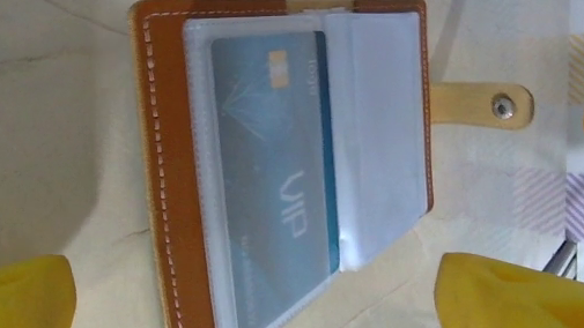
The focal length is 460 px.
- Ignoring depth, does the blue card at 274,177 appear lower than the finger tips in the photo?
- No.
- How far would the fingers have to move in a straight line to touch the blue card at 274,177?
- About 45 mm from the blue card at 274,177.
